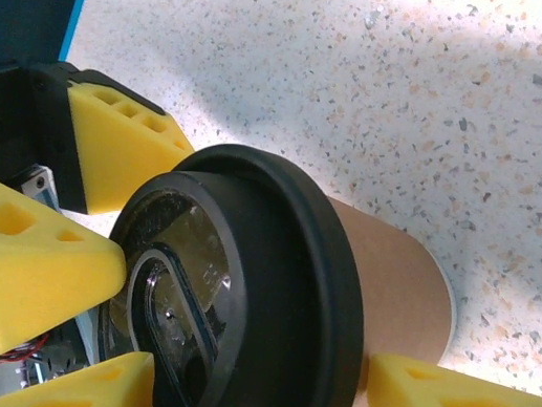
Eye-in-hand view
Distance of the spot at (478, 2) from the lens? Answer in a sentence.
The camera is separated from the spot at (478, 2) by 0.162 metres.

What's the depth to the spot at (433, 130)? Answer in a sentence.
The distance between the lens and the spot at (433, 130) is 0.167 metres.

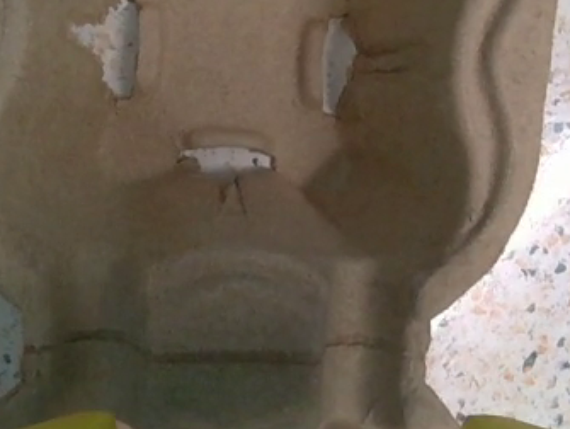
Distance of the spot at (434, 283) from the lens? Answer in a sentence.
The camera is separated from the spot at (434, 283) by 0.117 metres.

What's the depth to the spot at (439, 332)? Answer in a sentence.
The distance between the lens and the spot at (439, 332) is 0.164 metres.

